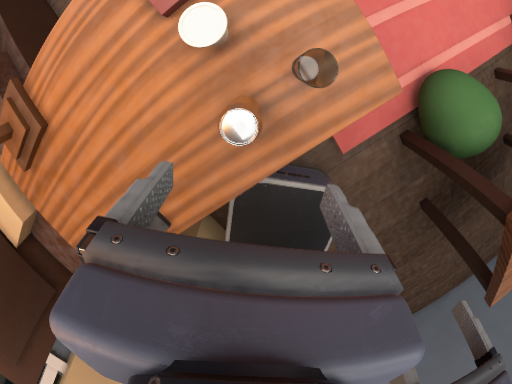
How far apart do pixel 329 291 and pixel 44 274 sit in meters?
1.122

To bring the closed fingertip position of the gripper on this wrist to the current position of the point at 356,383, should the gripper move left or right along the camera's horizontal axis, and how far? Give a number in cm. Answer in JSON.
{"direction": "right", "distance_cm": 3.2}

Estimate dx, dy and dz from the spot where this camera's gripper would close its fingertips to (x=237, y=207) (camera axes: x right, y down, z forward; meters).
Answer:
(-0.068, 0.066, 0.743)

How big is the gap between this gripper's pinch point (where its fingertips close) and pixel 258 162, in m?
0.310

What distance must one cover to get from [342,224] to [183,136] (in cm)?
39.2

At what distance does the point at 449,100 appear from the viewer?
0.616 m

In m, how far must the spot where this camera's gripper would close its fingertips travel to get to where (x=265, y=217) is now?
0.775

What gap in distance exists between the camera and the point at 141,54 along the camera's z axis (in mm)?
353

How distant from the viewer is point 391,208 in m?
1.211

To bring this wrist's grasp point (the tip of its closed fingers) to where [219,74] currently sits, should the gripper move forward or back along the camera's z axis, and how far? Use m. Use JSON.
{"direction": "forward", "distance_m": 0.217}

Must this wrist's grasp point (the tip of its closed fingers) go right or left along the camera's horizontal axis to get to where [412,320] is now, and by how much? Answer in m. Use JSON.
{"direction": "right", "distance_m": 0.054}

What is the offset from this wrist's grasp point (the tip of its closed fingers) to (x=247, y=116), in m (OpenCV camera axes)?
(-0.007, -0.096, 0.135)

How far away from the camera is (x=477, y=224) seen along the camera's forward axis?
4.277 ft

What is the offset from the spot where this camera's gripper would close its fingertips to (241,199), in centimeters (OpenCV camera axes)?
(-5.1, 3.4, 72.5)

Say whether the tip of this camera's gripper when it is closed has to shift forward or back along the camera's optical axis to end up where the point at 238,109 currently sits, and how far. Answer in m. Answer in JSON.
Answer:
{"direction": "forward", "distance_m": 0.131}

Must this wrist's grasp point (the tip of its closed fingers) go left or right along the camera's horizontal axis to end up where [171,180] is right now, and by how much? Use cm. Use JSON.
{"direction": "left", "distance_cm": 5.5}

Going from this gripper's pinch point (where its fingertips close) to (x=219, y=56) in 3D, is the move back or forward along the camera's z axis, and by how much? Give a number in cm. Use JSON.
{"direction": "forward", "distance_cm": 20.0}

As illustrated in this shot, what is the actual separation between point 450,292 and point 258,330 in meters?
2.999

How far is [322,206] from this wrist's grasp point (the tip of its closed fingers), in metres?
0.056

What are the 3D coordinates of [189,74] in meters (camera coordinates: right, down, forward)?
(-0.123, -0.218, 0.379)
